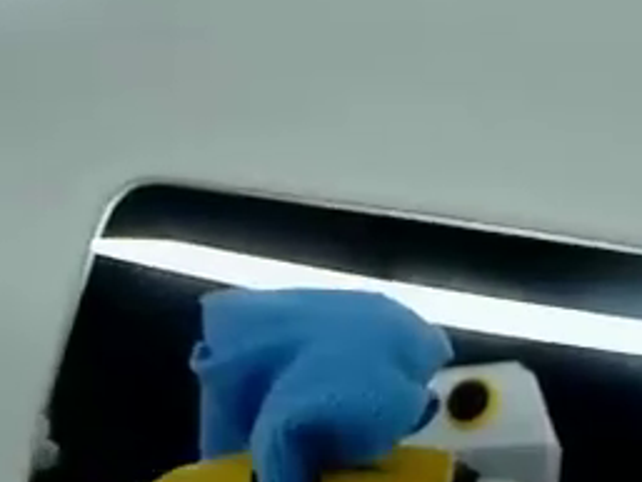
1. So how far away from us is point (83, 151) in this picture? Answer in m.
~0.192 m
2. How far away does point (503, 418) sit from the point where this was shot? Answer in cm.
~12.0 cm
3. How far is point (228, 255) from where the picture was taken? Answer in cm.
~15.6 cm
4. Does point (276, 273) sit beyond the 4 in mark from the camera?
yes
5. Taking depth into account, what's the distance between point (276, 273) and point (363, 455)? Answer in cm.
~6.9 cm
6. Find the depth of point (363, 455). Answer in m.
~0.091 m
